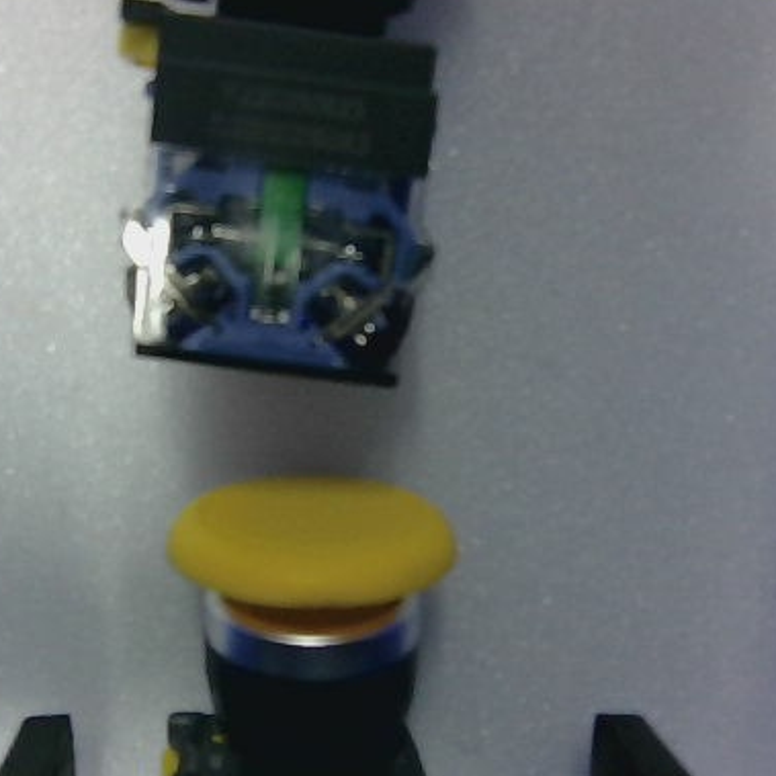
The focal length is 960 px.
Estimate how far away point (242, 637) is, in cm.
14.9
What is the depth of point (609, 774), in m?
0.144
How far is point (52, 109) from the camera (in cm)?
16.5
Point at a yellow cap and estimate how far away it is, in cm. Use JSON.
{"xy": [275, 541], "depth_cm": 15.1}
